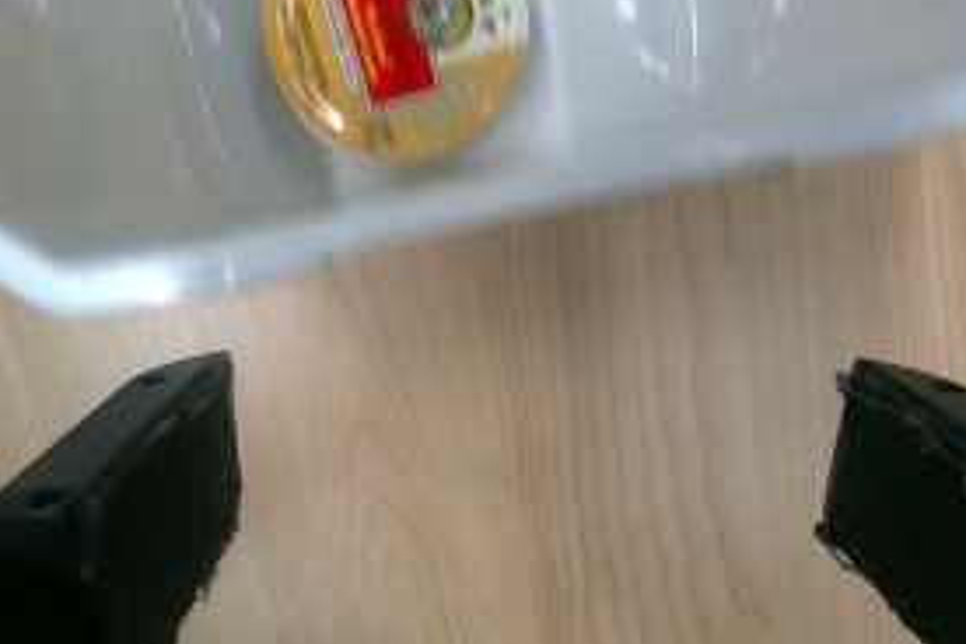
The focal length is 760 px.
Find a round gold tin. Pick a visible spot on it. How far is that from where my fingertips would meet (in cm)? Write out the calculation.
Where the fingertips would meet: pixel (517, 407), depth ≈ 11.2 cm
Round gold tin: pixel (397, 40), depth ≈ 19.7 cm
Ahead = object depth − fingertip depth = 19.7 − 11.2 = 8.5 cm
Right of the fingertips ≈ -2.4 cm
Down from the fingertips ≈ -9.0 cm
Total distance = √(ahead² + right² + down²) = √(8.5² + (-2.4)² + (-9.0)²) = 12.6 cm
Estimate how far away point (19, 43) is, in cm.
21.9
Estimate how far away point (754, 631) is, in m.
0.282
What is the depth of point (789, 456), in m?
0.267
